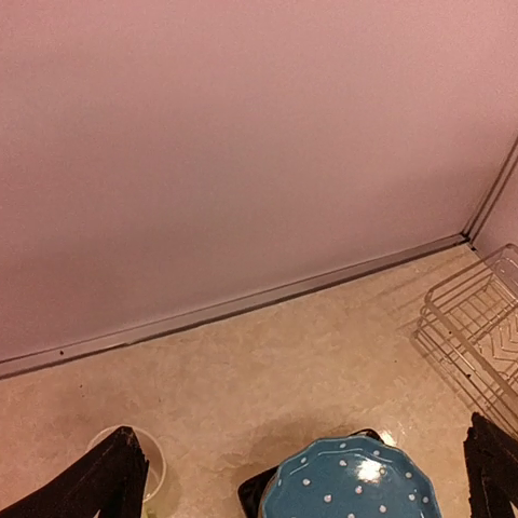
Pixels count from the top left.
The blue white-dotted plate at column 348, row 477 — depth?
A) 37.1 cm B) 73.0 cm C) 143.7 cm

A)

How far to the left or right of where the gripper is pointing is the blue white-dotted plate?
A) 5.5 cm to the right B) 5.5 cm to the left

A)

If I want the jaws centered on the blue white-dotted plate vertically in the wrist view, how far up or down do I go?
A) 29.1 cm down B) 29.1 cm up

A)

